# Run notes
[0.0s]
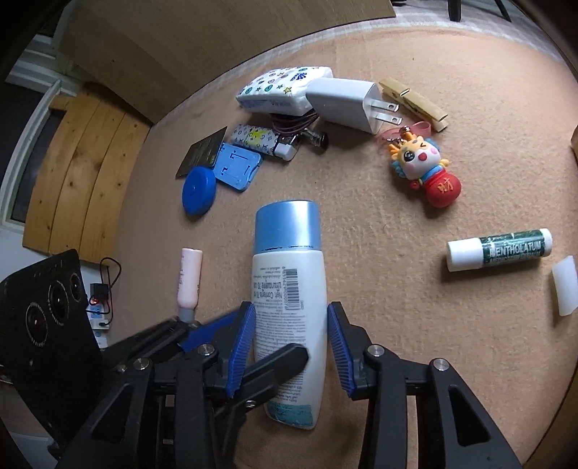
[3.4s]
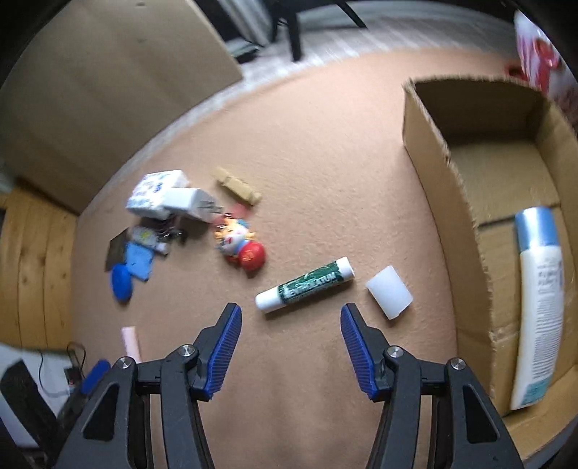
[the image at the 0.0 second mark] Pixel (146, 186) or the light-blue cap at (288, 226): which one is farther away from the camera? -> Pixel (146, 186)
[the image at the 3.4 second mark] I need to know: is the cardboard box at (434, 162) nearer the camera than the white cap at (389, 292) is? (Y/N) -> Y
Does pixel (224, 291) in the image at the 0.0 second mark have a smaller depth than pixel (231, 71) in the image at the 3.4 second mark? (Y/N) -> Y
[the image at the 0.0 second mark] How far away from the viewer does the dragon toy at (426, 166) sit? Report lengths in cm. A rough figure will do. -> Approx. 10 centimetres
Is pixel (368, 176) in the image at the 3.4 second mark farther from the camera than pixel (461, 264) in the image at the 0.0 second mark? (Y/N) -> Y
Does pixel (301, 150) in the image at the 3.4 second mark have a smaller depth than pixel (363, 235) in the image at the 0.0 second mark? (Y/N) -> N
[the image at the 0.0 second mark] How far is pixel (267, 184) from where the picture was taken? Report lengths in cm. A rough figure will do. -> Approx. 17 centimetres
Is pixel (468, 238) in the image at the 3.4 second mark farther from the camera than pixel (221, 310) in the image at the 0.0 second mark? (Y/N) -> N
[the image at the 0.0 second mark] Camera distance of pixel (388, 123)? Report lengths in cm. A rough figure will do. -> Approx. 13 centimetres
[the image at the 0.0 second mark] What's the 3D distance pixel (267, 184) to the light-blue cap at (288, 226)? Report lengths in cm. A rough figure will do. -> Approx. 7 centimetres
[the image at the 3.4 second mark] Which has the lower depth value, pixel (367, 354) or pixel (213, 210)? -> Pixel (367, 354)
